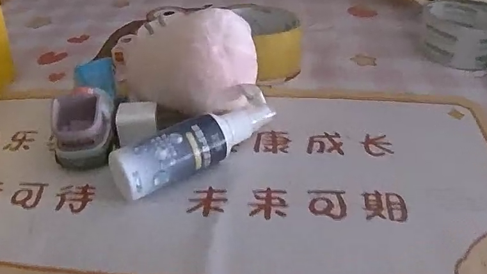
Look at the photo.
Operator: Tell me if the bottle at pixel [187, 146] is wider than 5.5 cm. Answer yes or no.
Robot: no
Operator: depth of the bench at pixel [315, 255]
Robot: roughly 26 cm
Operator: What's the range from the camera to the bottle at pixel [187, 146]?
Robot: roughly 30 cm
